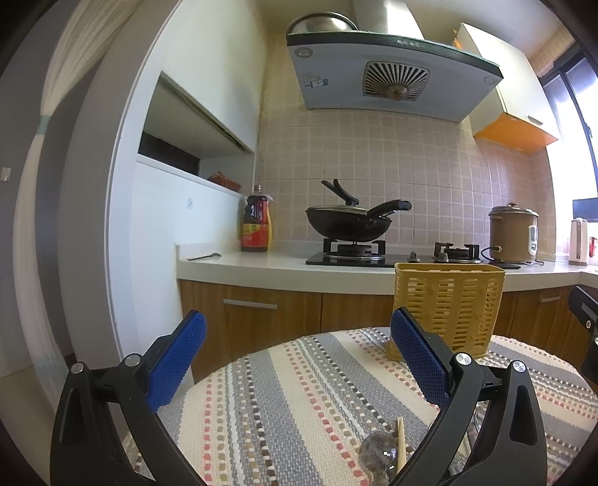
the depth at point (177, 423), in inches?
6.5 inches

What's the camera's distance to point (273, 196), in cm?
113.1 centimeters

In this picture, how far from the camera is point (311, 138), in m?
1.084 meters

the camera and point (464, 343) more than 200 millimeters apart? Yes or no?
Yes

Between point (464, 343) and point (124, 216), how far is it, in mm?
660 millimeters

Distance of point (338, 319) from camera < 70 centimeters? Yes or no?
Yes

